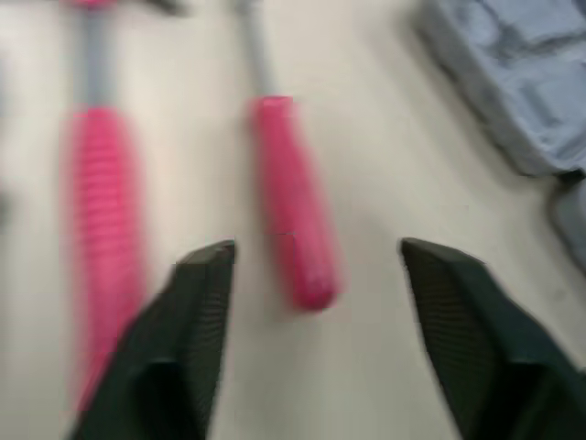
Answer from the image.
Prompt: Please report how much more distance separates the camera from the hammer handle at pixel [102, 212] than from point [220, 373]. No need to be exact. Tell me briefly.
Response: 4 cm.

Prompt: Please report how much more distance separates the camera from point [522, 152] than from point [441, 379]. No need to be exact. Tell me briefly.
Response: 10 cm.

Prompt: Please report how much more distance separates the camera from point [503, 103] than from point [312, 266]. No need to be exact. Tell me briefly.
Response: 5 cm.

